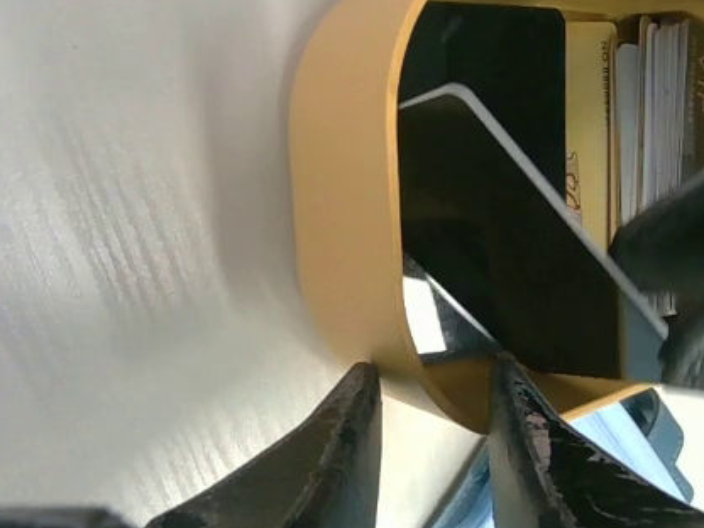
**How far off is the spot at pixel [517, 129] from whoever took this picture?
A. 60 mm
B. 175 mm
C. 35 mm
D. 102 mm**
B

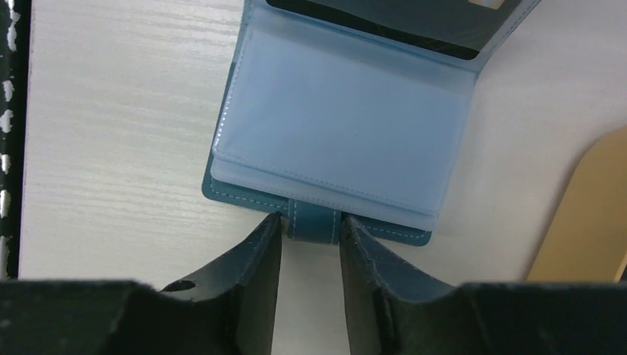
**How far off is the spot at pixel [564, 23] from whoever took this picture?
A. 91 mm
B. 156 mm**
B

